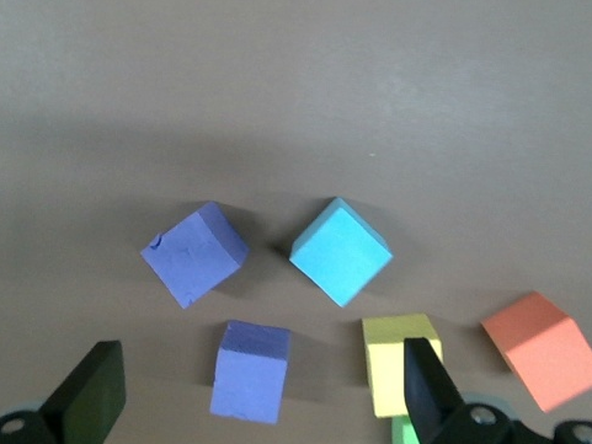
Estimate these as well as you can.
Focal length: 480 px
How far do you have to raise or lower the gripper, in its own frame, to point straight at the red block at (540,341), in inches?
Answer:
down 3.9
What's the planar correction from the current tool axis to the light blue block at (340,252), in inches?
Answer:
right 1.9, then down 1.2
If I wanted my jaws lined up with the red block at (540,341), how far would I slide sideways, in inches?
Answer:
right 8.1
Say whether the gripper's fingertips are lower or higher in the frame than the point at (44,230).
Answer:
lower
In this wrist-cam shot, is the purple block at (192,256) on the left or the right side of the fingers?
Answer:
left
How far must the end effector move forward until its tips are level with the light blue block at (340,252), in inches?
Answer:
8.4
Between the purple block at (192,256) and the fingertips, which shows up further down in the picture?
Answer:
the fingertips
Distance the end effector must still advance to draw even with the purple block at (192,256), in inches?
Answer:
8.6
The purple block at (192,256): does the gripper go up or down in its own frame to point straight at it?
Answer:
down
